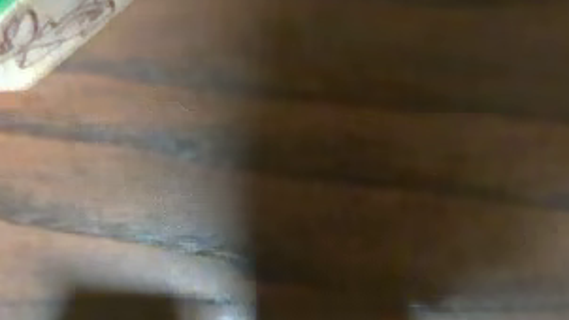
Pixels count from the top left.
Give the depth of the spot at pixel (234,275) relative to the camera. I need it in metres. Approximately 0.113 m.
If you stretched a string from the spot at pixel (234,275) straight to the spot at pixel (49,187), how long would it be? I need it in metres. Approximately 0.038 m.
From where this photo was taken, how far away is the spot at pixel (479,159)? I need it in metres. Approximately 0.106 m.
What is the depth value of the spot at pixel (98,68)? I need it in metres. Approximately 0.112 m.
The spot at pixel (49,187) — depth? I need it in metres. Approximately 0.115 m.
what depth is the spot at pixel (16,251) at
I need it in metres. Approximately 0.118 m.
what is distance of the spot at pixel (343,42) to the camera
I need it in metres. Approximately 0.106 m.
